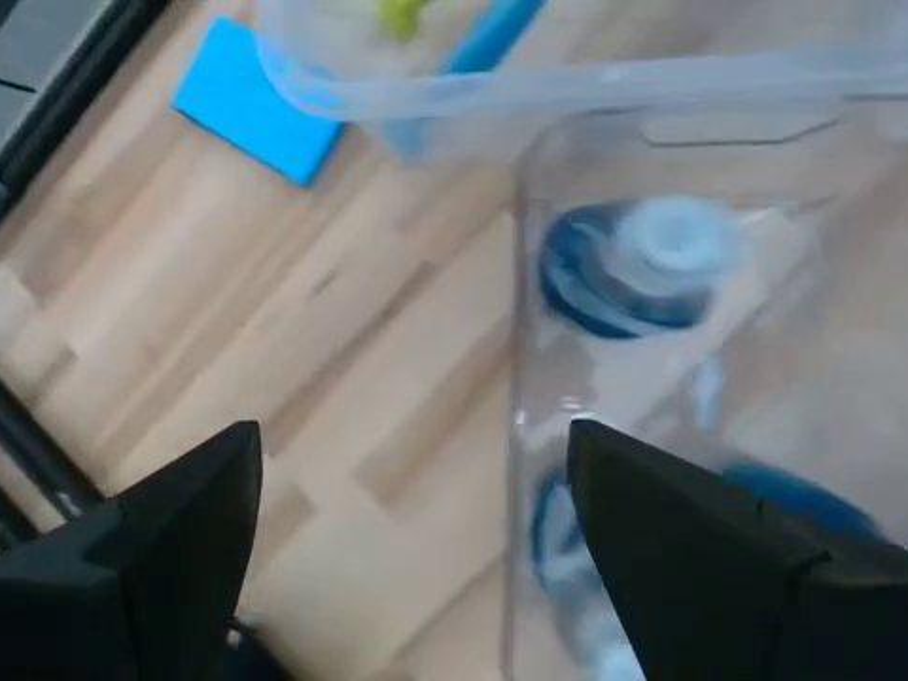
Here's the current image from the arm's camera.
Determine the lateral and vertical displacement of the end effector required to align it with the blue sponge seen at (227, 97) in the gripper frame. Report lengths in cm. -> The gripper should go 9.5cm to the left and 7.1cm up.
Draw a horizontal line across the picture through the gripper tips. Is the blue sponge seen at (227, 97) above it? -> Yes.
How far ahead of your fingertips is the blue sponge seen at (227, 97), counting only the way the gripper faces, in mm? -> 305mm more.
